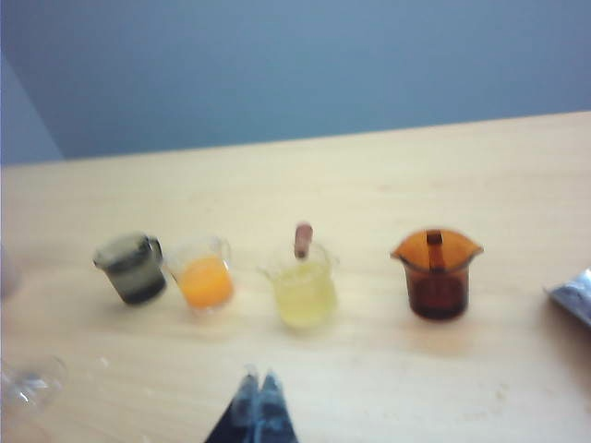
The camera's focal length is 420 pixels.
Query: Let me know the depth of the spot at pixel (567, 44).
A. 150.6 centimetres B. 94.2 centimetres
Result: A
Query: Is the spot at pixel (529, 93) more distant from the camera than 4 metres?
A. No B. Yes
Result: A
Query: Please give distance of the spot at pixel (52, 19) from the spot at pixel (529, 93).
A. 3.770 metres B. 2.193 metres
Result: B
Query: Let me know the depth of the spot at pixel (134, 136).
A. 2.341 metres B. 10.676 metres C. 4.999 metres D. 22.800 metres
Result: A
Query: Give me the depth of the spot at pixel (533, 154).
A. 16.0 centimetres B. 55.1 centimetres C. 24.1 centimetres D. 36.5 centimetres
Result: B
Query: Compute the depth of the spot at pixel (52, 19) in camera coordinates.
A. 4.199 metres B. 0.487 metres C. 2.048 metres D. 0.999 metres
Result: C
